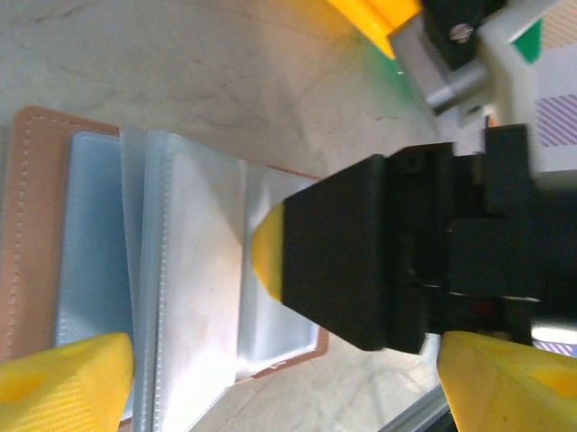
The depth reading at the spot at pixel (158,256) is 10.2 cm.
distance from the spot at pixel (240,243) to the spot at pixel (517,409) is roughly 10.1 cm
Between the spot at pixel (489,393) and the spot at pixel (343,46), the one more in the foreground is the spot at pixel (489,393).
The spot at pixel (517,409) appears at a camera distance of 6.5 cm.
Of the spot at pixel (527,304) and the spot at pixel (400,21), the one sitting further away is the spot at pixel (400,21).
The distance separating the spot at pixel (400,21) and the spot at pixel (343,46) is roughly 3.9 cm.
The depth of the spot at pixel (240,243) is 14.2 cm.
